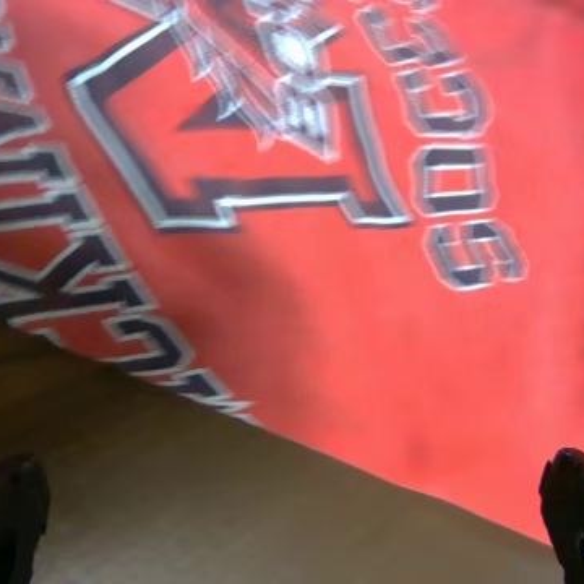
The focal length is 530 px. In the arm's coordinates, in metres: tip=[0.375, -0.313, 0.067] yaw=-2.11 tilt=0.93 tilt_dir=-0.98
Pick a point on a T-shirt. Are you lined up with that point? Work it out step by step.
T-shirt: at (364, 211)
Going straight down, the gripper lands at: (171, 481)
Offset right in the image ≈ 0.067 m
Offset up in the image ≈ 0.103 m
Image right, in the arm's axes = (cos(yaw), sin(yaw)) = (cos(-2.11), sin(-2.11)) = (-0.513, -0.858)
Image up, in the arm's axes = (-sin(yaw), cos(yaw)) = (0.858, -0.513)
Move = offset right × image right + offset up × image up = 0.067 × (-0.513, -0.858) + 0.103 × (0.858, -0.513) = (0.054, -0.110) m
New position = tip + move = (0.375, -0.313) + (0.054, -0.110) = (0.429, -0.423) m
Length of the move = √(0.054² + (-0.110)²) = 0.123 m
Lined up (within 0.02 m)? 0.123 ≥ 0.02, so no
